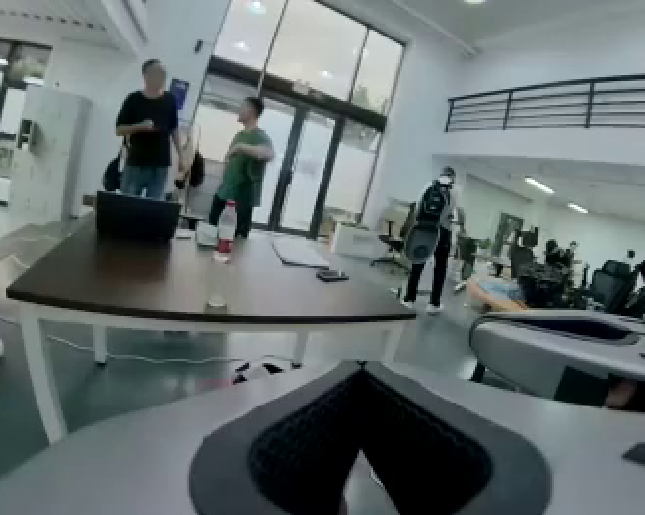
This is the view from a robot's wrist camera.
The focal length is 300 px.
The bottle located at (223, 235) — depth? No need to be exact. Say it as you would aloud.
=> four feet
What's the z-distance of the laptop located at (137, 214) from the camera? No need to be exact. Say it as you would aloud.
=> three feet
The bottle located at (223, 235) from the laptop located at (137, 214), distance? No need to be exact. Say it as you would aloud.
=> one foot
